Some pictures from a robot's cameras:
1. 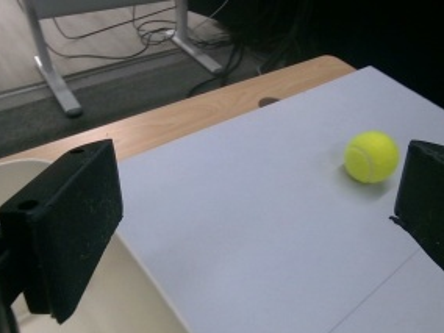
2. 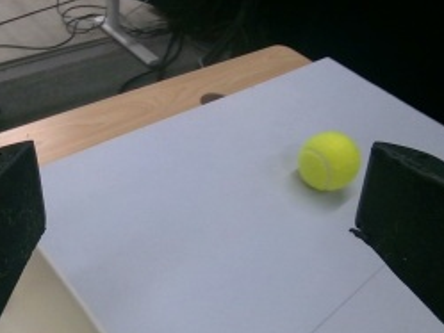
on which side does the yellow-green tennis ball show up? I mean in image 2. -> Right.
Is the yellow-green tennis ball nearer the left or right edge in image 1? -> Right.
